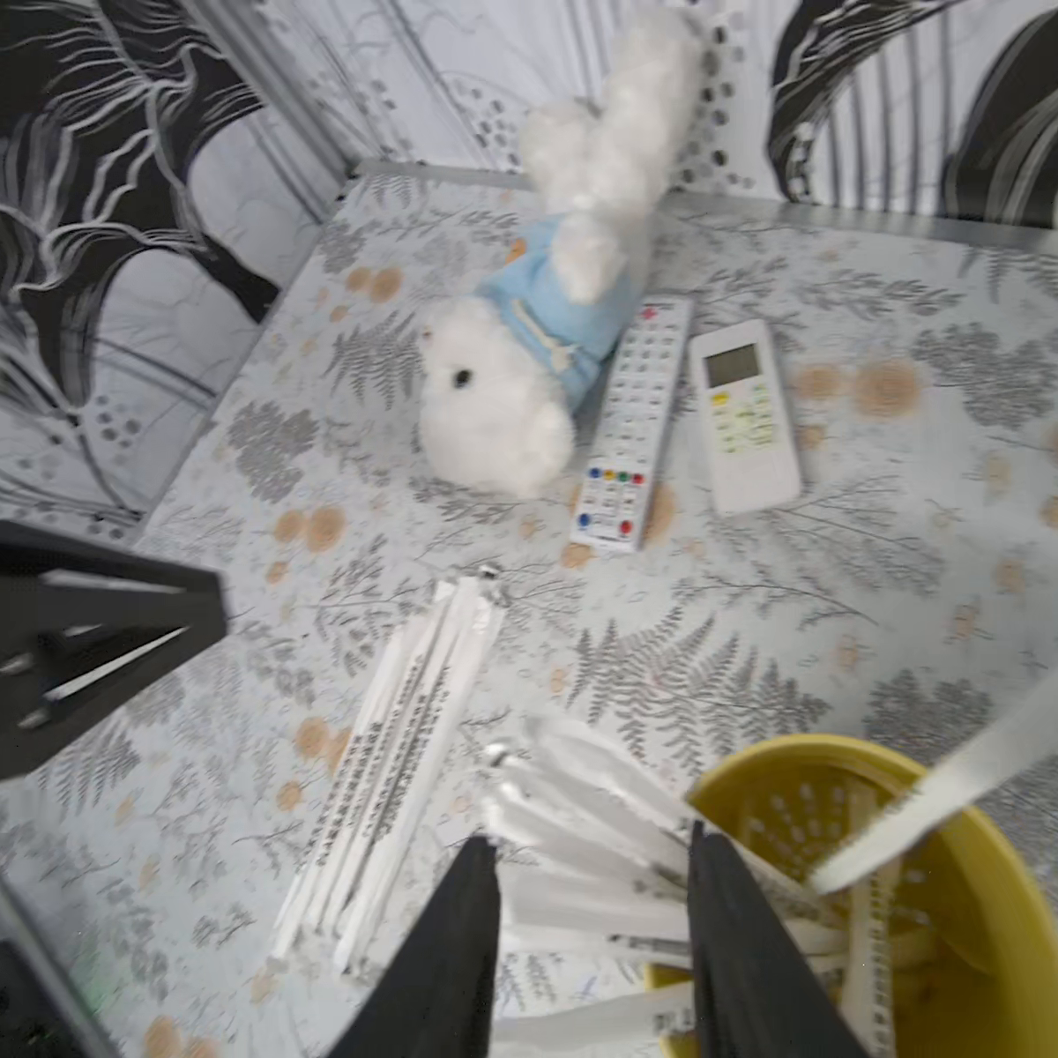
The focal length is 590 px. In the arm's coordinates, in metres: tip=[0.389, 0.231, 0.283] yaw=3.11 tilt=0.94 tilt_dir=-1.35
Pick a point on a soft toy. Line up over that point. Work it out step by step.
Soft toy: at (517, 346)
Where the gripper would land: (749, 838)
Offset right in the picture ≈ -0.110 m
Offset up in the picture ≈ 0.261 m
Picture right, in the arm's axes = (cos(yaw), sin(yaw)) = (cos(3.11), sin(3.11)) = (-1.000, 0.032)
Picture up, in the arm's axes = (-sin(yaw), cos(yaw)) = (-0.032, -1.000)
Move = offset right · picture right + offset up · picture up = -0.110 · (-1.000, 0.032) + 0.261 · (-0.032, -1.000) = (0.102, -0.265) m
New position = tip + move = (0.389, 0.231) + (0.102, -0.265) = (0.491, -0.034) m
Distance to move = √(0.102² + (-0.265)²) = 0.284 m
Lined up before the move (within 0.02 m)? 0.284 ≥ 0.02, so no
